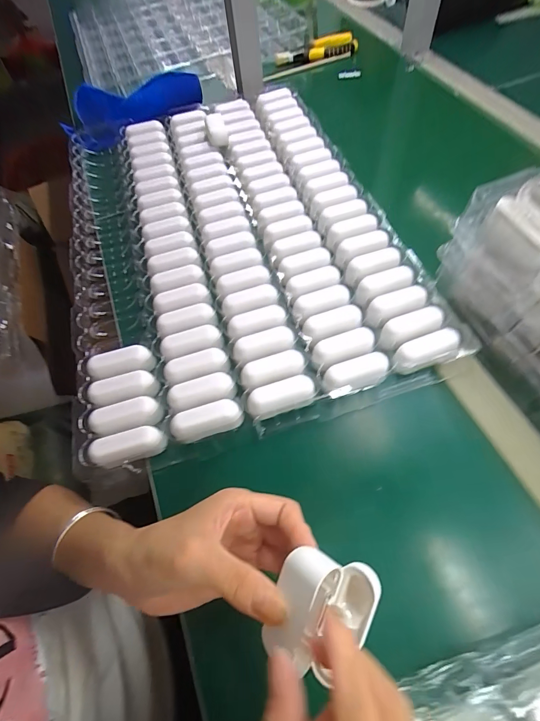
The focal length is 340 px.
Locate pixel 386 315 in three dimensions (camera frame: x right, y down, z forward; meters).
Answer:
(0.121, -0.046, 0.353)

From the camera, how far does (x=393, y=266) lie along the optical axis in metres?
0.376

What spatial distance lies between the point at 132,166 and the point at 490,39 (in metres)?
0.792

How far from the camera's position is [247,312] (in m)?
0.368

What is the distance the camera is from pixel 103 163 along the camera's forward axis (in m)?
0.564

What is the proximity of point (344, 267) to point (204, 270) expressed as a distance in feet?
0.536

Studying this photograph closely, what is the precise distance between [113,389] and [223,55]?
722 millimetres

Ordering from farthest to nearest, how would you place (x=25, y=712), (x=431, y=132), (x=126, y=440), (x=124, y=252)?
(x=431, y=132)
(x=124, y=252)
(x=126, y=440)
(x=25, y=712)

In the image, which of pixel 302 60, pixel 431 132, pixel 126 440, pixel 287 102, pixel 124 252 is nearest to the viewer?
pixel 126 440

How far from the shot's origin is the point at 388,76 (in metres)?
0.776

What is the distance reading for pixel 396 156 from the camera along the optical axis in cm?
91.0

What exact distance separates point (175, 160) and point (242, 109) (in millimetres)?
142

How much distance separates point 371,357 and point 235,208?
0.888 feet

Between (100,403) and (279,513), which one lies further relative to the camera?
(100,403)

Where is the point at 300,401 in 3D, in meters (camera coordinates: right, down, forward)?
(0.028, 0.038, 0.314)

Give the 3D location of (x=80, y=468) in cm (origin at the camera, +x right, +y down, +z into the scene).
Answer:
(-16.4, 9.5, 29.9)

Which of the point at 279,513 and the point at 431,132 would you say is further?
the point at 431,132

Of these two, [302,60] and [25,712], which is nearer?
[25,712]

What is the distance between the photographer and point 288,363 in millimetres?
331

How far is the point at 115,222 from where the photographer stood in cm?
49.7

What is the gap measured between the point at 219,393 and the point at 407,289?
222 mm

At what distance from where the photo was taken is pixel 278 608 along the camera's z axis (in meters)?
0.176

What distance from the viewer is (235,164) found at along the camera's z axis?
50.0 centimetres
